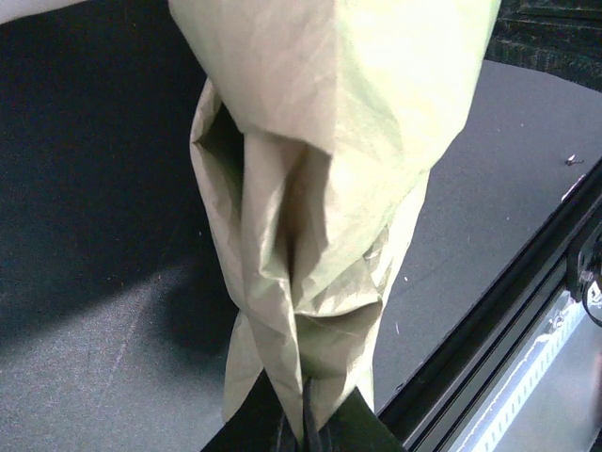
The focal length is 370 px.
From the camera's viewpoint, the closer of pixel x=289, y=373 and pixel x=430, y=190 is pixel x=289, y=373.
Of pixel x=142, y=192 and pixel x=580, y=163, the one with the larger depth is pixel x=580, y=163.
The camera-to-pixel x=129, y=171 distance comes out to 10.2 cm.
